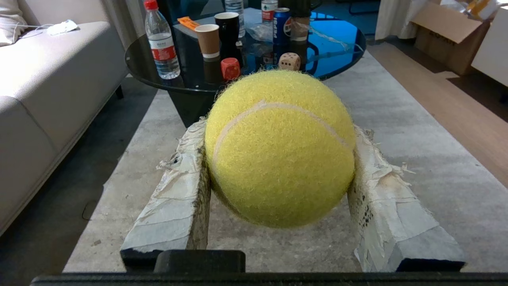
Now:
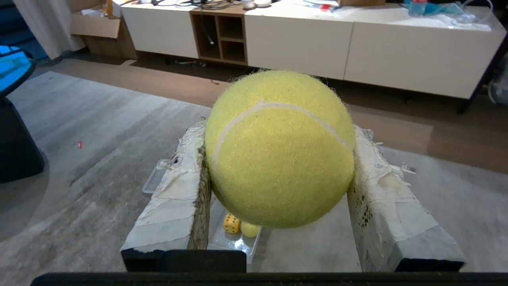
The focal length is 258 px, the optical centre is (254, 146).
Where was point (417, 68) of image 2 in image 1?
out of view
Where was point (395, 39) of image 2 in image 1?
out of view
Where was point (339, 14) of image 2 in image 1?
out of view
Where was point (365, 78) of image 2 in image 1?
out of view
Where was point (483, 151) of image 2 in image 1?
out of view
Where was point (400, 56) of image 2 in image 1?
out of view
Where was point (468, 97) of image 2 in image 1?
out of view
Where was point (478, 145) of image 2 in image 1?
out of view
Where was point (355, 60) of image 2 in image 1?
out of view
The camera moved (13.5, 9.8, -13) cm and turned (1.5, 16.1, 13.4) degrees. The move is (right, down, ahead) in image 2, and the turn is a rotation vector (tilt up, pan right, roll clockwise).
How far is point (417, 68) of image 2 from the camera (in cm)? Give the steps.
In image 1: out of view, so can't triangulate
Depth by eye ≈ 121.1 cm
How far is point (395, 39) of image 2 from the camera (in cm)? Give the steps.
In image 1: out of view, so can't triangulate
Depth by eye ≈ 116.8 cm
